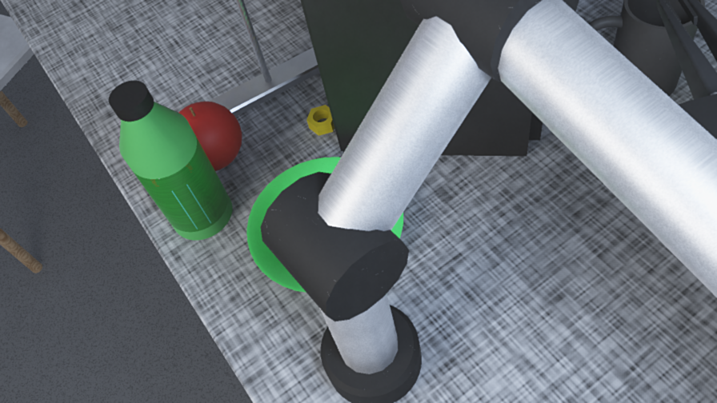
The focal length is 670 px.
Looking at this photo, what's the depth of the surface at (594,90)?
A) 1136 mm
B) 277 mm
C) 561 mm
B) 277 mm
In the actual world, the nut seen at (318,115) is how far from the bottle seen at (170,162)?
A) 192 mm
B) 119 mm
A) 192 mm
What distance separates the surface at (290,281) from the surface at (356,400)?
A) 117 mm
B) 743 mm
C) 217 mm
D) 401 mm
A) 117 mm
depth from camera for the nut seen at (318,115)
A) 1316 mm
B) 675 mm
B) 675 mm
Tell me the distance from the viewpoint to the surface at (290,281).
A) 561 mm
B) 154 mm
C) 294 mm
A) 561 mm
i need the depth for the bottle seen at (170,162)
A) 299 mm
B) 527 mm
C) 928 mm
B) 527 mm
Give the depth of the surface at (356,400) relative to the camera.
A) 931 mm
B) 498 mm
B) 498 mm
